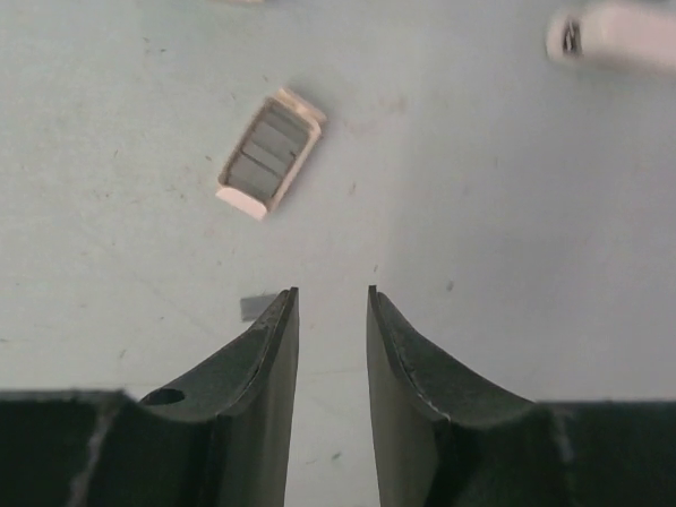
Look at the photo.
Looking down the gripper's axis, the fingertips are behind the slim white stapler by 17.6 cm.
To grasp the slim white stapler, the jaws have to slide right.
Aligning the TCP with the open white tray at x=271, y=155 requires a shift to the left.
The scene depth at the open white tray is 27.0 cm.
